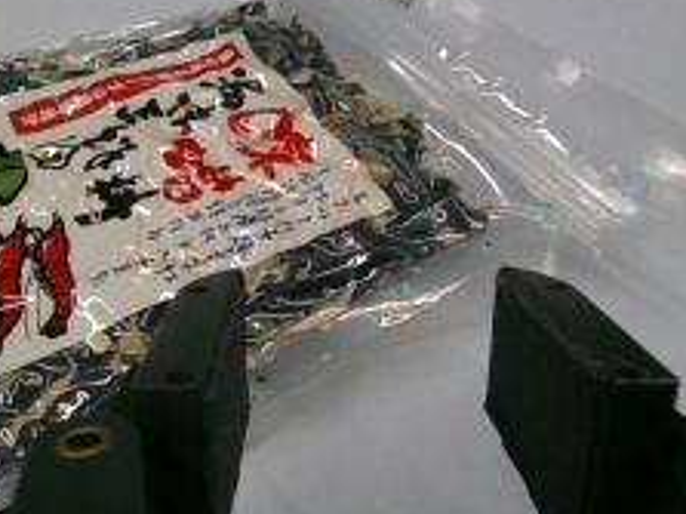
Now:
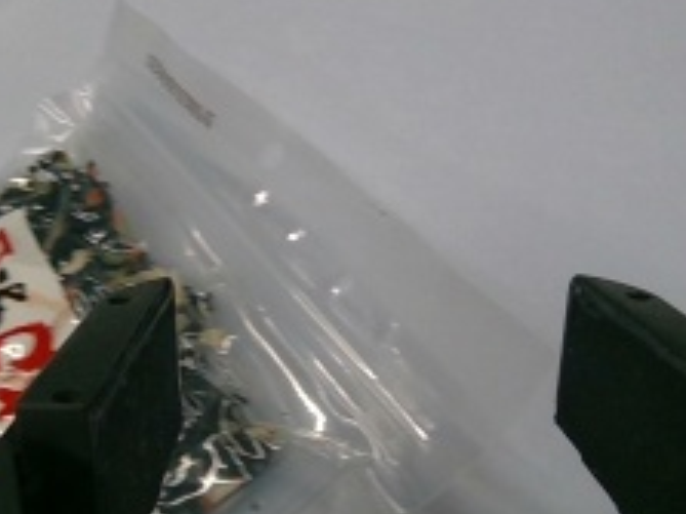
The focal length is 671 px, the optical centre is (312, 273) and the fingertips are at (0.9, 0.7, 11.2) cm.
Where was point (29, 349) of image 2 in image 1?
[273, 124]
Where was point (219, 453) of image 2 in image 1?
[449, 212]
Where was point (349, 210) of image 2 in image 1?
[547, 74]
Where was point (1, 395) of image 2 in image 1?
[249, 153]
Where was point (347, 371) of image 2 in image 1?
[548, 174]
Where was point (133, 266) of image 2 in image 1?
[351, 89]
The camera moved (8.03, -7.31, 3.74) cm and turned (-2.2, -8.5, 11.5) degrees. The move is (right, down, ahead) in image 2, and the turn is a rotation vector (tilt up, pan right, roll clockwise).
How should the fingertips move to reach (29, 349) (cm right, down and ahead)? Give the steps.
Same point in image 1: (273, 124)
Lens distortion: small
Corrected for the turn = (273, 124) rotated by (2.2, 8.5, -11.5) degrees = (340, 98)
Disparity in x = 340 − 29 = 311 px
Pixels from centre = 340 − 312 = 28 px
Depth = (focal length × move right − pixels from centre × move ahead) ÷ disparity = (671 × 8.03 − 28 × 3.74) ÷ 311 = (5388.13 − 104.72) ÷ 311 = 5283.41 ÷ 311 = 17.0 cm
Right of the camera = (x − centre x) × depth ÷ focal length = (29 − 312) × 17.0 ÷ 671 = -7.2 cm
Down from the camera = (y − centre y) × depth ÷ focal length = (349 − 273) × 17.0 ÷ 671 = 1.9 cm
Offset = (right, down, depth) − fingertips = (-7.2, 1.9, 17.0) − (0.9, 0.7, 11.2) = (-8.1, 1.2, 5.8) cm
Between the fingers? no
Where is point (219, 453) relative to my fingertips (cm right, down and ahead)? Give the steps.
Same point in image 1: (449, 212)
Lens distortion: small
Corrected for the turn = (449, 212) rotated by (2.2, 8.5, -11.5) degrees = (538, 145)
Disparity in x = 538 − 219 = 319 px
Pixels from centre = 538 − 312 = 226 px
Depth = (focal length × move right − pixels from centre × move ahead) ÷ disparity = (671 × 8.03 − 226 × 3.74) ÷ 319 = (5388.13 − 845.24) ÷ 319 = 4542.89 ÷ 319 = 14.2 cm
Right of the camera = (x − centre x) × depth ÷ focal length = (219 − 312) × 14.2 ÷ 671 = -2.0 cm
Down from the camera = (y − centre y) × depth ÷ focal length = (453 − 273) × 14.2 ÷ 671 = 3.8 cm
Offset = (right, down, depth) − fingertips = (-2.0, 3.8, 14.2) − (0.9, 0.7, 11.2) = (-2.9, 3.1, 3.0) cm
Between the fingers? no
